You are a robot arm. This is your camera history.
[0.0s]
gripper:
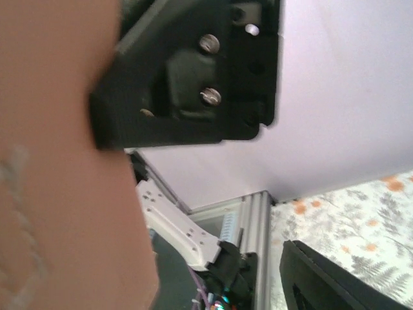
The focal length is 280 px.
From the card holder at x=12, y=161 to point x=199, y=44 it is 8.2 cm.
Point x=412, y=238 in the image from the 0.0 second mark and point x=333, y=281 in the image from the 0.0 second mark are 56.9 cm apart.
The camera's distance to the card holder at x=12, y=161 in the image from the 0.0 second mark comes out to 4.7 cm.
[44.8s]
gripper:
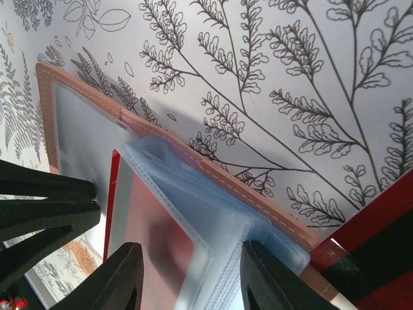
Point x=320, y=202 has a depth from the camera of 8.3 cm.
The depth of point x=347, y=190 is 7.7 cm.
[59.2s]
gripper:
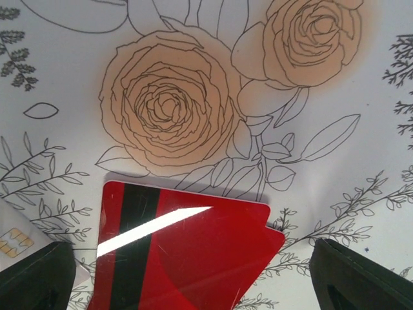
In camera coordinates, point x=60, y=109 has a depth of 7.3 cm.
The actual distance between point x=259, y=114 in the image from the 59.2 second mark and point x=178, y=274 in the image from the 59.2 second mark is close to 6.6 cm.
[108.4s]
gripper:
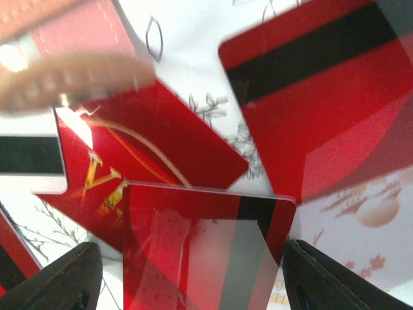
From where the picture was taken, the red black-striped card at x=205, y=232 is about 8.9 cm away.
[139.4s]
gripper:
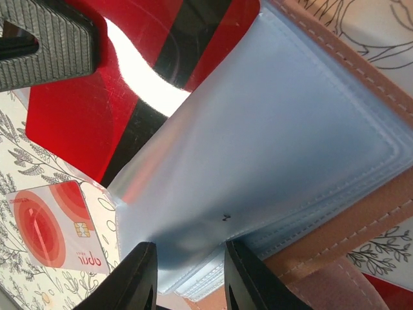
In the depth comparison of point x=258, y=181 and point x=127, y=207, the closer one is point x=258, y=181.
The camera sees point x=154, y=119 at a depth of 8.6 cm.
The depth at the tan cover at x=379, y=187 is 6.3 cm.
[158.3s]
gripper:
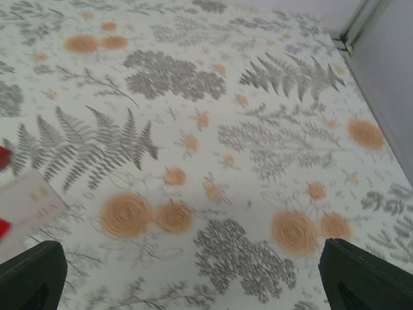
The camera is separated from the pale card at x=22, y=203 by 21.1 cm.
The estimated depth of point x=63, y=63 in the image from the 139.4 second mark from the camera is 7.9 cm.
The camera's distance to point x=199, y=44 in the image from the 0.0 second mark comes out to 10.8 cm.
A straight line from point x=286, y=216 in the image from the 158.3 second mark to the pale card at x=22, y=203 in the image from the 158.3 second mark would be 22.4 cm long.
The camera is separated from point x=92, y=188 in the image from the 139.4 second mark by 13.3 cm.
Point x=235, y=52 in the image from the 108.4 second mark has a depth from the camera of 7.0 cm.
